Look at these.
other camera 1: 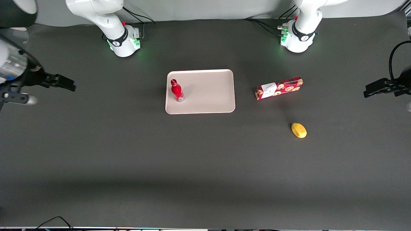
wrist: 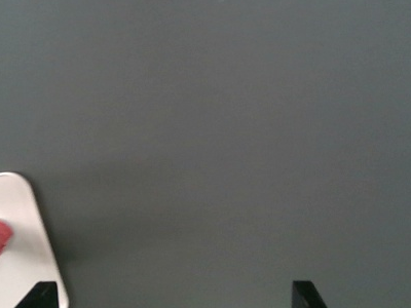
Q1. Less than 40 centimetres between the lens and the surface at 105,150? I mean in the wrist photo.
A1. no

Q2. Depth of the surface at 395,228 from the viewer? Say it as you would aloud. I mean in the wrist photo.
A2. sixty-four centimetres

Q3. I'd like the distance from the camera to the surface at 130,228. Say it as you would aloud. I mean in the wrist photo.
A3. sixty-two centimetres

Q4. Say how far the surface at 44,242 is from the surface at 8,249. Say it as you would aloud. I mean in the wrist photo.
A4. six centimetres

